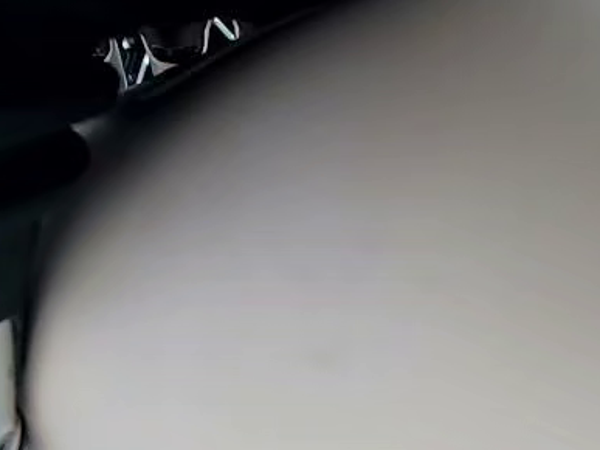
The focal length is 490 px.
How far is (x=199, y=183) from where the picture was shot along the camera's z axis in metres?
0.073

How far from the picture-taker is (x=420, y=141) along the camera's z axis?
0.069 m

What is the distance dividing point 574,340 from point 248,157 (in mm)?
46

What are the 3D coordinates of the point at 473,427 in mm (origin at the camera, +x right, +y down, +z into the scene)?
(22, 26, 68)

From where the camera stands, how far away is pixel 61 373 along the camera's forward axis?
0.076 meters

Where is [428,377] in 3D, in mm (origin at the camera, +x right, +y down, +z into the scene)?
(16, 20, 68)

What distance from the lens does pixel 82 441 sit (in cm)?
7.9

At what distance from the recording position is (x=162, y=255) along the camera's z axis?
0.072 meters

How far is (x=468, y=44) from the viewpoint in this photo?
0.068 metres

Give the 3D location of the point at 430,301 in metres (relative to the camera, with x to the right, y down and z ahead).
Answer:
(0.016, 0.010, 0.067)

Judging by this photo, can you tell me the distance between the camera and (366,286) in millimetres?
69

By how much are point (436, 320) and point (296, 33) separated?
0.046 meters

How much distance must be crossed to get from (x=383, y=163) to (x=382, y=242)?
11mm

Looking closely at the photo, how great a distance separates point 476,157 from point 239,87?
3.5 cm

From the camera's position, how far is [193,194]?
73 millimetres

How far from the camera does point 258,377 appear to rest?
71 millimetres

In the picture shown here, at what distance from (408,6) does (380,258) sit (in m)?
0.035
